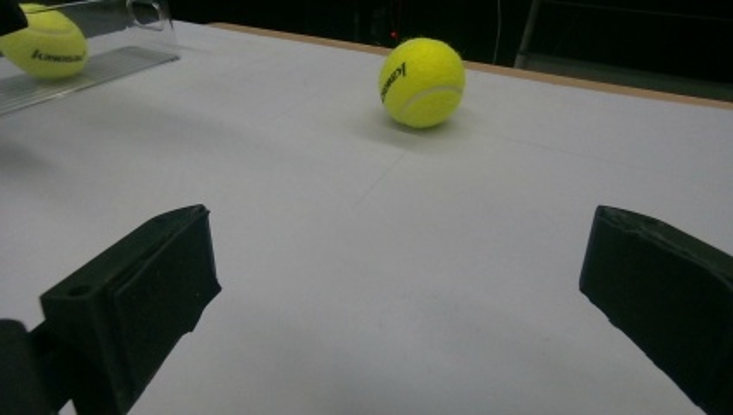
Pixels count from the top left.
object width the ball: 6.0 centimetres.
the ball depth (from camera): 25.8 centimetres.
